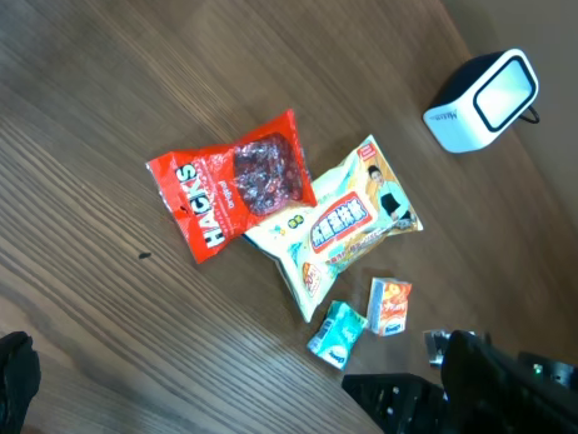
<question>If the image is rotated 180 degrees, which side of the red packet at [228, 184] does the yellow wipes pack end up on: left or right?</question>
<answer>Left.</answer>
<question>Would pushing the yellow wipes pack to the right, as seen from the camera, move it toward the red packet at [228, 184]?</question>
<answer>No.</answer>
